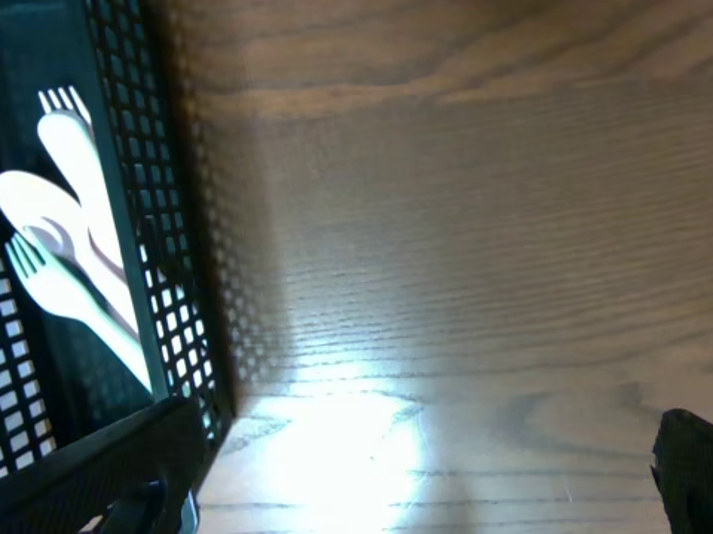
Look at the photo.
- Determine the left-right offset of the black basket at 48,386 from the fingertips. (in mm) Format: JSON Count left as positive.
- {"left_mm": 226}
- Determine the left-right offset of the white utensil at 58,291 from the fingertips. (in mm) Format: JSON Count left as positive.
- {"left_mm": 200}
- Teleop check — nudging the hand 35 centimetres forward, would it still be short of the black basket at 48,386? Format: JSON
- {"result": false}
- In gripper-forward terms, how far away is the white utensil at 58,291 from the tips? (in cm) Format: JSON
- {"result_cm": 15.7}
